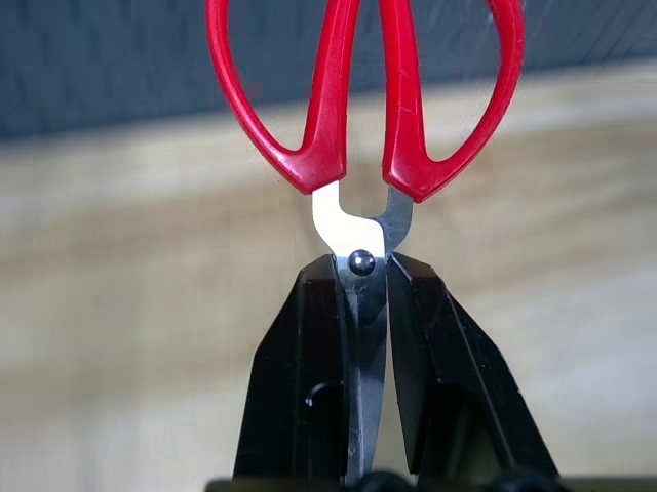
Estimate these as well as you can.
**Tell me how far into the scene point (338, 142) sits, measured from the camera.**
9.2 cm

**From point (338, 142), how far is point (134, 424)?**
14.2 cm

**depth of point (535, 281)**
20.6 cm

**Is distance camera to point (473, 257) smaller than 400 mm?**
yes

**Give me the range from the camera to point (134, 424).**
16.0 cm

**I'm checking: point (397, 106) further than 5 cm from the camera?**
yes

